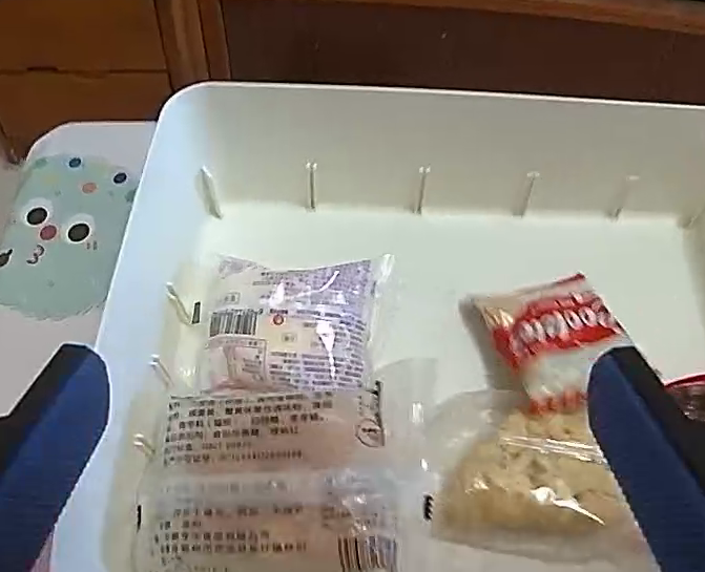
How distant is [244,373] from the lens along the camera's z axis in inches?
10.86

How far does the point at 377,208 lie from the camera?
1.185 ft

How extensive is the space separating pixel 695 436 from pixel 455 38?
1.102 metres

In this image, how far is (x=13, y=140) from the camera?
1.176 meters

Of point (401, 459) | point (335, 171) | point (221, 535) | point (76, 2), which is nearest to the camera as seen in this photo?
point (221, 535)

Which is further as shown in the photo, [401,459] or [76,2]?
[76,2]

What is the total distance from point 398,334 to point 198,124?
145 millimetres

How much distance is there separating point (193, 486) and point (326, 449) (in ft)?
0.167

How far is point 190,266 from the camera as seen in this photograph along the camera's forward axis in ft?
1.075

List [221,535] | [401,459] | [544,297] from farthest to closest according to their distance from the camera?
[544,297]
[401,459]
[221,535]

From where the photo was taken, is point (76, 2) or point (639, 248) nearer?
point (639, 248)

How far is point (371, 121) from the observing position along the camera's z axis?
12.18 inches

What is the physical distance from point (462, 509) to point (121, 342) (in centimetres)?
15.3

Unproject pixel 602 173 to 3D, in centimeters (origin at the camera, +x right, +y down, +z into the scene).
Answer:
(13.8, -5.8, 33.4)

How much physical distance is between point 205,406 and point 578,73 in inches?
43.20

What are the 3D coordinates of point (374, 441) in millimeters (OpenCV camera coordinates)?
(8, 59, 241)

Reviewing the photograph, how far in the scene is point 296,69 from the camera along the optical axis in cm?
117.5

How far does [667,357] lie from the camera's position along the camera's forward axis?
31.9cm

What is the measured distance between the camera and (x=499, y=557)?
0.265m

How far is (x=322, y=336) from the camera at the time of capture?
28.0cm

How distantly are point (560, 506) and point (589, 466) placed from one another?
0.022 metres

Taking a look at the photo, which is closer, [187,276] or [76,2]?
[187,276]

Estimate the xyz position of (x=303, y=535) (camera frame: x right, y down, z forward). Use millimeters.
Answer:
(-17, 89, 217)
